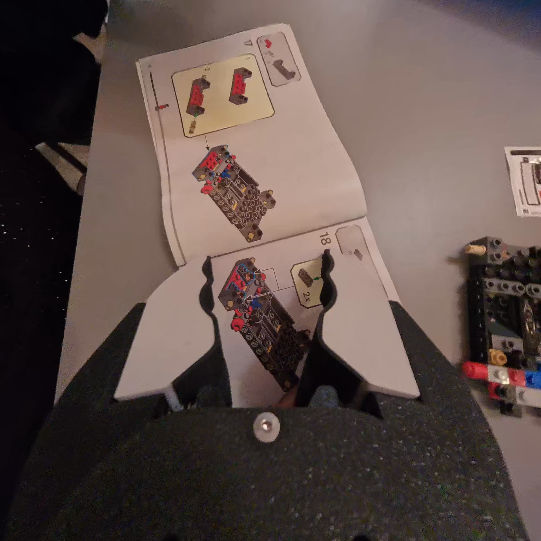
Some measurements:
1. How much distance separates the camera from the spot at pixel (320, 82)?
around 178mm
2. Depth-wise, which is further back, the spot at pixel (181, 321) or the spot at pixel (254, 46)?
the spot at pixel (254, 46)
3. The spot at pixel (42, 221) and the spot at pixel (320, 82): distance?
around 232mm
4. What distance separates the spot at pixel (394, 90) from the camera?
around 174mm
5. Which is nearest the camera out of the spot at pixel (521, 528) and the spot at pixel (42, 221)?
the spot at pixel (521, 528)
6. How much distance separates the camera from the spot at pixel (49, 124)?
around 172mm
